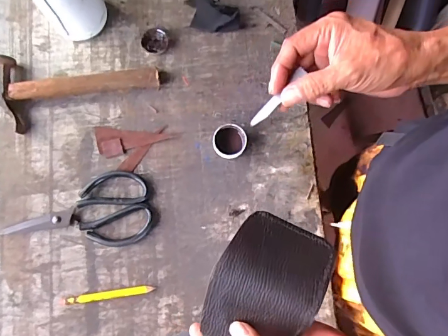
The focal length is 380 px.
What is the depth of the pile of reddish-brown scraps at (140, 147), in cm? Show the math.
Opposite edges: (94, 134), (179, 134)
True span ~ 12.4 cm
Apparent span = 179 - 94 = 85 px
Distance = focal length * true span / apparent span = 380 * 12.4 / 85 = 55.4 cm
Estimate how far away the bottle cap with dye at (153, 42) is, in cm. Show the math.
Opposite edges: (140, 40), (169, 40)
True span ~ 4.4 cm
Apparent span = 169 - 140 = 29 px
Distance = focal length * true span / apparent span = 380 * 4.4 / 29 = 57.7 cm
